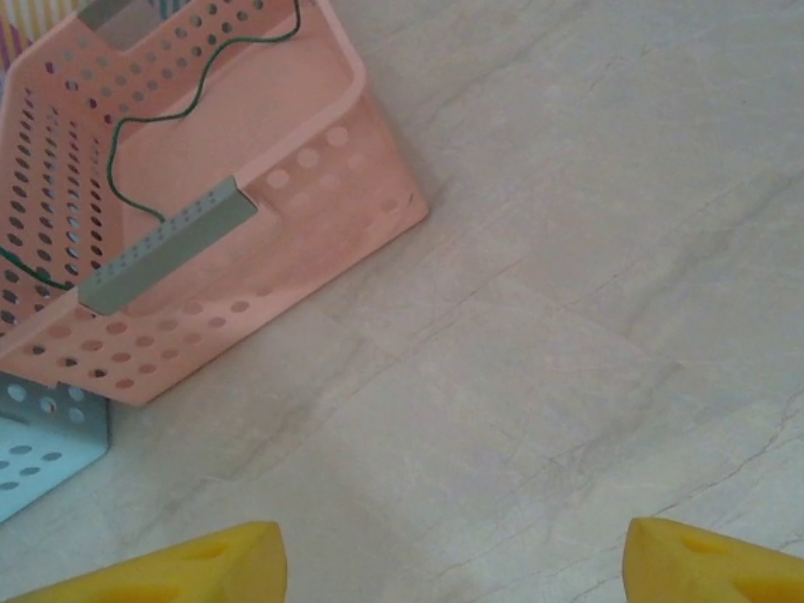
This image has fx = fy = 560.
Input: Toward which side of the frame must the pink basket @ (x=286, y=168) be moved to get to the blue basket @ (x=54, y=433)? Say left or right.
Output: Left.
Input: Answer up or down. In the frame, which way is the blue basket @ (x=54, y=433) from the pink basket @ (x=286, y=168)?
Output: Down.
